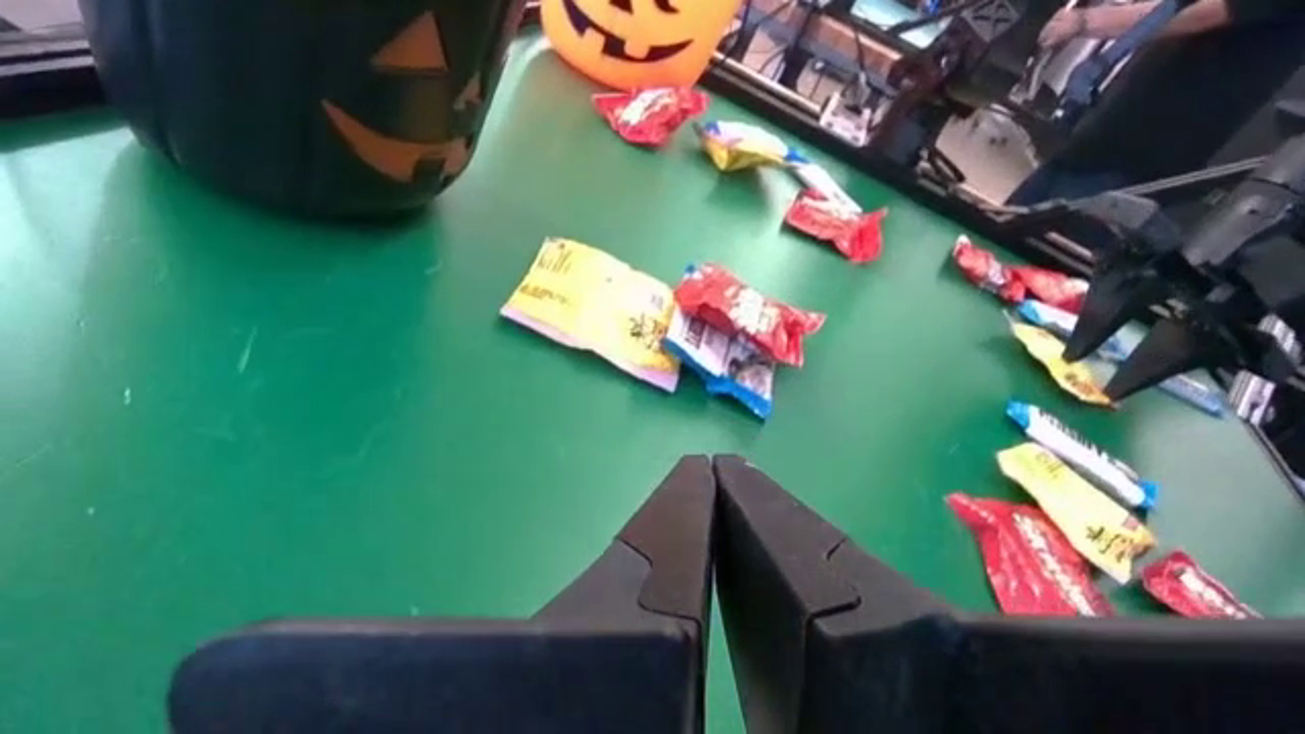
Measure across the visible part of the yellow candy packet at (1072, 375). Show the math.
Actual span ≈ 8.4 cm
Endpoints: (1020, 323), (1102, 405)
Span in the image = sqrt((1102 - 1020)^2 + (405 - 323)^2) = 116 px
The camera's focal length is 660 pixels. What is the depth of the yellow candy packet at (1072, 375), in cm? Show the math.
Distance = focal length * actual span / span in the image = 660 * 8.4 / 116 = 47.8 cm
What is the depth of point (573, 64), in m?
0.556
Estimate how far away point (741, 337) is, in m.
0.321
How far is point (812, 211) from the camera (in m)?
0.501
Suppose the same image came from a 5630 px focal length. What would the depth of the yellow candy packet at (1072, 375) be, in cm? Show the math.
Distance = focal length * actual span / span in the image = 5630 * 8.4 / 116 = 407.7 cm
